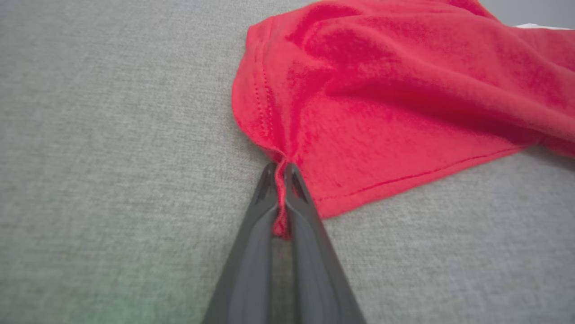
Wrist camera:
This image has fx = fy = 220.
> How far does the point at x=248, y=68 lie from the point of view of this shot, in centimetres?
12
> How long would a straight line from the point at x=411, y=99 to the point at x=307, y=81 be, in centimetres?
6
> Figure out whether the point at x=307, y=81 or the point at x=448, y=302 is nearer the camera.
point at x=448, y=302
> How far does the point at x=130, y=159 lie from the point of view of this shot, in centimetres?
9
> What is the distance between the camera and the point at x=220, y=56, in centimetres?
14
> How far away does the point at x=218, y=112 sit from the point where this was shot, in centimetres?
11
